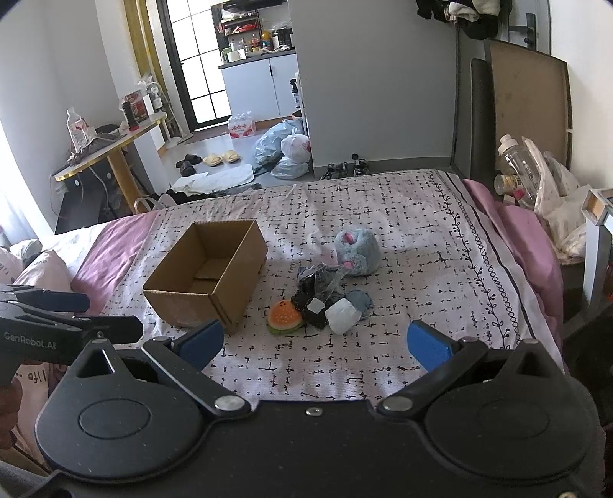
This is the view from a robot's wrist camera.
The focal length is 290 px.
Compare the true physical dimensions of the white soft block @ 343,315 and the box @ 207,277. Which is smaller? white soft block
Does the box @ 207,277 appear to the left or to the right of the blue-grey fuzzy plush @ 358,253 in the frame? left
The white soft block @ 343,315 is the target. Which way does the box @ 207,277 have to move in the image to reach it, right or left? right
